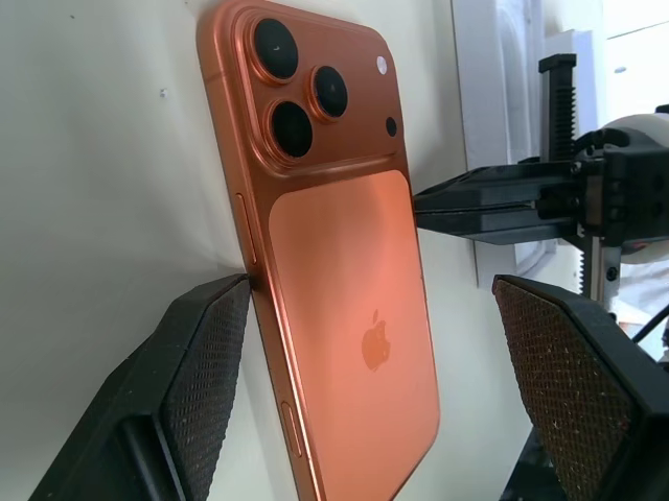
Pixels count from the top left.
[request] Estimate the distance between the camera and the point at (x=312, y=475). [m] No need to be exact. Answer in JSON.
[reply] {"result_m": 0.11}
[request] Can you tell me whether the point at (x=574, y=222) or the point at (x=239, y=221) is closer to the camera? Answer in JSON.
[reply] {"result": "point at (x=239, y=221)"}
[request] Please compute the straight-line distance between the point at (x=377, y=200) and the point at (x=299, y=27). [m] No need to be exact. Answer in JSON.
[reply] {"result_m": 0.05}
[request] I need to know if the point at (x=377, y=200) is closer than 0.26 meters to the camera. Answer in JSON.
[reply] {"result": true}
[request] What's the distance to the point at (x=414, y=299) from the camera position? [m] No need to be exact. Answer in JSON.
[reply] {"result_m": 0.15}
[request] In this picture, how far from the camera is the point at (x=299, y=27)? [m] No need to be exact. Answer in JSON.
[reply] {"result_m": 0.10}
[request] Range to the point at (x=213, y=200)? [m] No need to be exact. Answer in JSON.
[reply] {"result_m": 0.10}
